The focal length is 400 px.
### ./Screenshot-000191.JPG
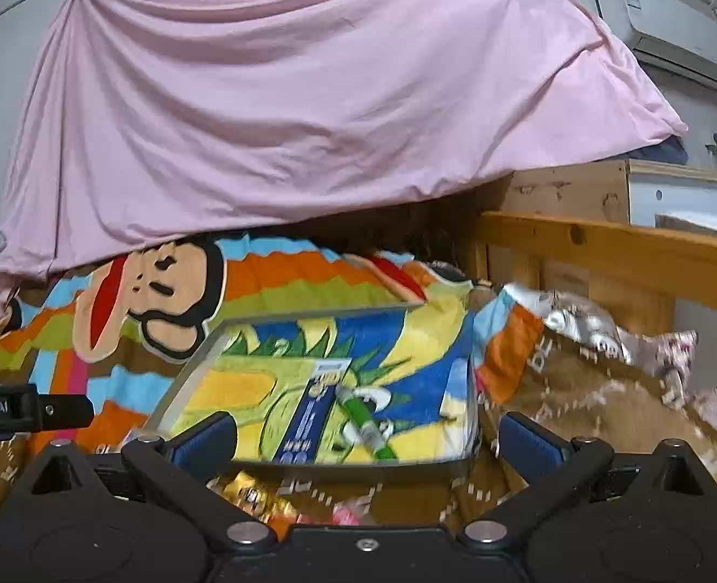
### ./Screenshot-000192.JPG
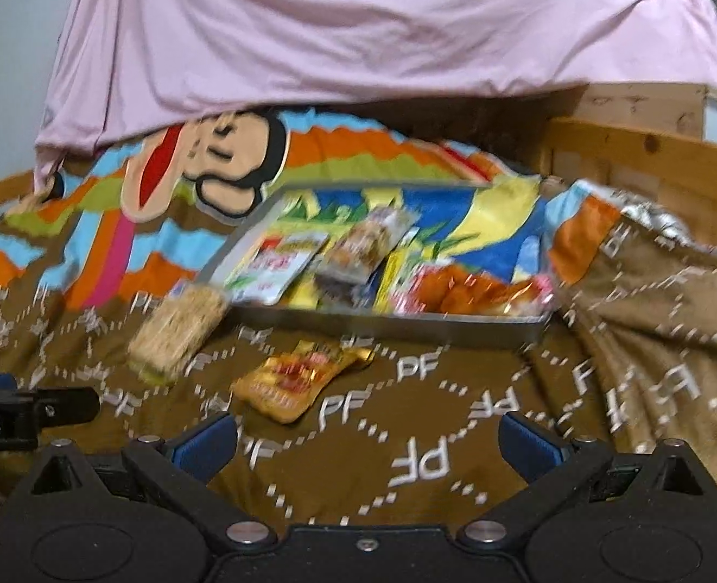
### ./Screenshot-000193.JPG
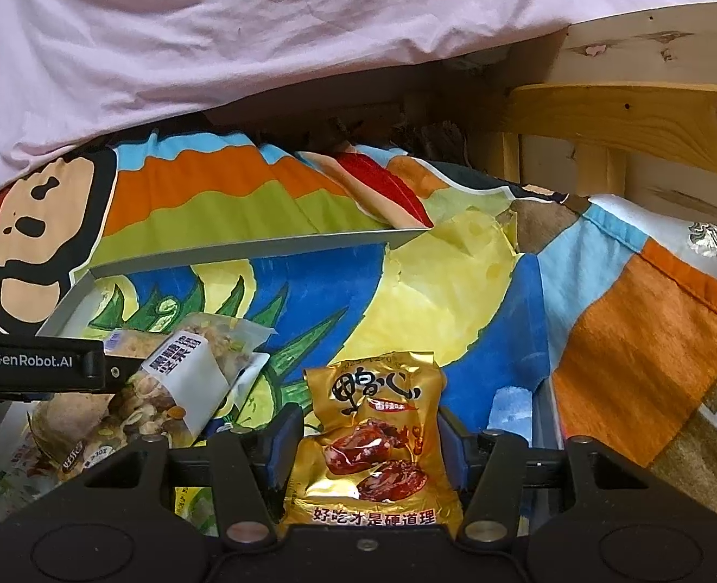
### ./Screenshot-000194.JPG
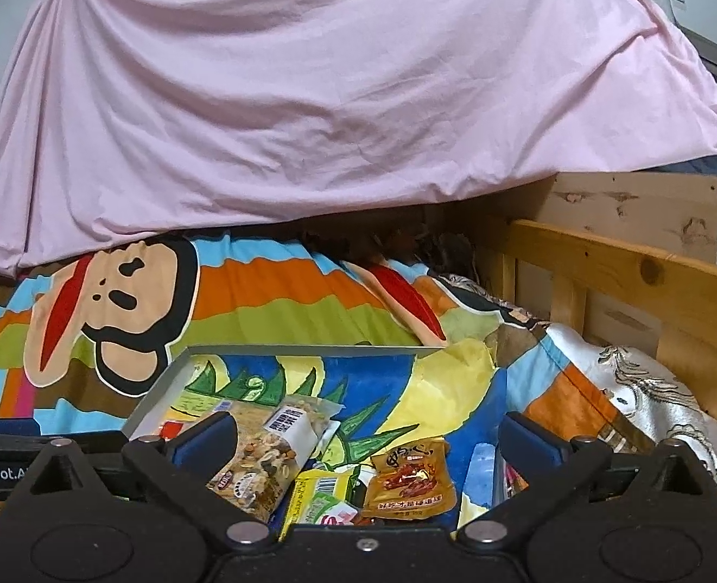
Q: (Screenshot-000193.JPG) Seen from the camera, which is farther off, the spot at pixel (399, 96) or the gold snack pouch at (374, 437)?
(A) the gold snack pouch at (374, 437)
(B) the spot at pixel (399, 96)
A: (B) the spot at pixel (399, 96)
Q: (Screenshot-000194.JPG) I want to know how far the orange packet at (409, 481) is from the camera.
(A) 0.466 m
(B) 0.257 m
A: (B) 0.257 m
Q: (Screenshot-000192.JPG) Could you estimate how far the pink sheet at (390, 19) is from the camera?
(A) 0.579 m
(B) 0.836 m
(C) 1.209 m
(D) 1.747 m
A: (A) 0.579 m
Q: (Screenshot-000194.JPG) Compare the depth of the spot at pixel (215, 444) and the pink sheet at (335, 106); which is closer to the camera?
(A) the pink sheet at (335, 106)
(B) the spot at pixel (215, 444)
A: (B) the spot at pixel (215, 444)
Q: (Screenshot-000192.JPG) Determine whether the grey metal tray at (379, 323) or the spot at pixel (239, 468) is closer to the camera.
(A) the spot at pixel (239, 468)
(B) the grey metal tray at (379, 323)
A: (A) the spot at pixel (239, 468)
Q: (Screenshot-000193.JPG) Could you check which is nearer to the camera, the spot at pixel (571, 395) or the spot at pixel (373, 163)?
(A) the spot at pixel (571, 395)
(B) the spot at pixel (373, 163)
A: (A) the spot at pixel (571, 395)
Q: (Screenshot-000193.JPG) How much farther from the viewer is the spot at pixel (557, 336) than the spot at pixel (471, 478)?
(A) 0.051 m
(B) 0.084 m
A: (B) 0.084 m
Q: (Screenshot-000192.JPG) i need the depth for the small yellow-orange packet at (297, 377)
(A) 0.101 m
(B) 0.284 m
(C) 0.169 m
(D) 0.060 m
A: (B) 0.284 m
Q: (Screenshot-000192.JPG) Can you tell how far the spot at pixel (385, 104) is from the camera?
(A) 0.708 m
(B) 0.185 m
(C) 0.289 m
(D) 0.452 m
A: (A) 0.708 m
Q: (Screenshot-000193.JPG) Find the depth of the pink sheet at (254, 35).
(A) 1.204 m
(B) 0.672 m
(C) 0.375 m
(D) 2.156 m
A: (C) 0.375 m
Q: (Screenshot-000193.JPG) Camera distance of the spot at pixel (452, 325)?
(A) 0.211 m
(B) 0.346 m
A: (A) 0.211 m
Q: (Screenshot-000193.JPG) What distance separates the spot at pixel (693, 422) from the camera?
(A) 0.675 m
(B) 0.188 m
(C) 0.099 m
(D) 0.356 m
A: (C) 0.099 m
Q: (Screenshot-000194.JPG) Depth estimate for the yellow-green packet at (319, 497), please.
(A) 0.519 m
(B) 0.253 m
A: (B) 0.253 m
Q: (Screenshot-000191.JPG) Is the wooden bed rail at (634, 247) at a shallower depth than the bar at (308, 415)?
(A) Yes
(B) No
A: (A) Yes
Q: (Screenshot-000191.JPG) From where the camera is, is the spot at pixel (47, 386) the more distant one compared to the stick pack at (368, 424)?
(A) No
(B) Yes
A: (B) Yes
